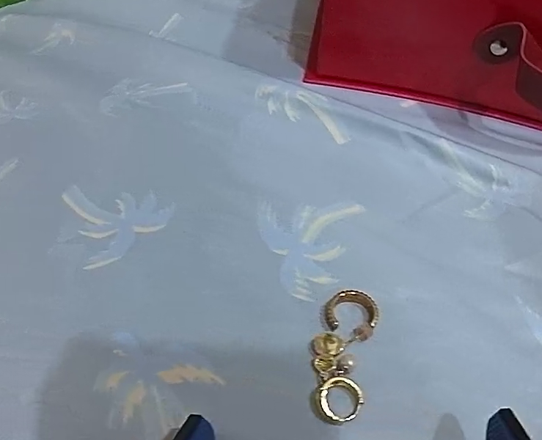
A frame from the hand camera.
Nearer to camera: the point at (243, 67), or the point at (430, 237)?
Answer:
the point at (430, 237)
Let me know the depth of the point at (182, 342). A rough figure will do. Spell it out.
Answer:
fourteen centimetres
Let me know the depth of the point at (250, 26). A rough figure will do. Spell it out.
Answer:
thirty centimetres
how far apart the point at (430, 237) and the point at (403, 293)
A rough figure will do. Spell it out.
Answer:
three centimetres
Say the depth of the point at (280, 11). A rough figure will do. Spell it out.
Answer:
thirty-one centimetres
